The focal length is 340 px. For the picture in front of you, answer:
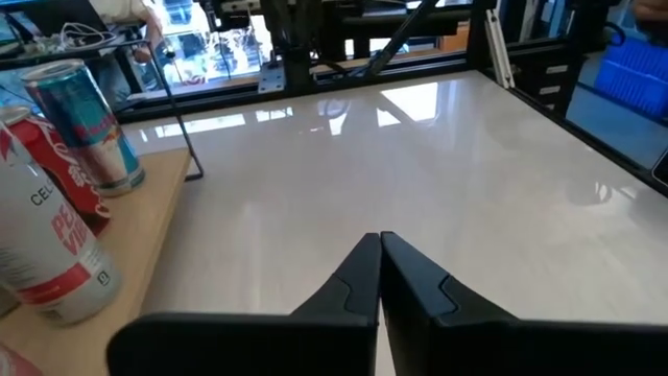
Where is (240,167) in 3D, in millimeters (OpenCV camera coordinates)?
(-137, -35, 480)

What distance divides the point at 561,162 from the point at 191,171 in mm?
492

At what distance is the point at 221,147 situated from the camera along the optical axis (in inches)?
20.84

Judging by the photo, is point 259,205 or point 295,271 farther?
point 259,205

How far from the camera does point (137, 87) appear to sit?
1.966 meters

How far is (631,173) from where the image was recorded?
388 mm

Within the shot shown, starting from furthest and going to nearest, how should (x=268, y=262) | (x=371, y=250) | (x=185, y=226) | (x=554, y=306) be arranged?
(x=185, y=226) → (x=268, y=262) → (x=554, y=306) → (x=371, y=250)

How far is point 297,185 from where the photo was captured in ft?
1.422

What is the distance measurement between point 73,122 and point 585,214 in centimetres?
51.5

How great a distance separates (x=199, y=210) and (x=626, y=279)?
43.6 centimetres

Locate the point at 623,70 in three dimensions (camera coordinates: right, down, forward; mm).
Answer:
(1888, -800, 2201)

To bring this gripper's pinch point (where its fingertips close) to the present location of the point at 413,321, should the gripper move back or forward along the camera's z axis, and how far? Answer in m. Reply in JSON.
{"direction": "back", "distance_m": 0.044}

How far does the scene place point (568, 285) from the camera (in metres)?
0.285

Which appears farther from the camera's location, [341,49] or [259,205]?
[341,49]

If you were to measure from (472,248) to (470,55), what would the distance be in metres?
0.500

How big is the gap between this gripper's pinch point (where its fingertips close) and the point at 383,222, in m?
0.259

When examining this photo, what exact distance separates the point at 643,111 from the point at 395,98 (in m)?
2.409

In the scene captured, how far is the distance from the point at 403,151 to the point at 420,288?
0.417m

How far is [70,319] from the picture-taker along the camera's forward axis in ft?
0.777

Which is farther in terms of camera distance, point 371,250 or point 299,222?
point 299,222

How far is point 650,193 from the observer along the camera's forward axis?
36.3 cm

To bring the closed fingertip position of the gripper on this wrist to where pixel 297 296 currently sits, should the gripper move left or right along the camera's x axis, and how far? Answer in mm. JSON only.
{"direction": "left", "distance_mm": 45}

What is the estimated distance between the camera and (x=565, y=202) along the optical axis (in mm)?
365

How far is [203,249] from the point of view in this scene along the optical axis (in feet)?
1.176

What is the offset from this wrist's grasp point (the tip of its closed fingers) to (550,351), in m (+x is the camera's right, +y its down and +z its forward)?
(0.012, -0.003, -0.076)

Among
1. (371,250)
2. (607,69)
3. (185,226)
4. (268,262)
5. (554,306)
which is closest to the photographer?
(371,250)

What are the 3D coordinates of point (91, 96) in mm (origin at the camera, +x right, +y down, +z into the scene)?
(-234, -91, 319)
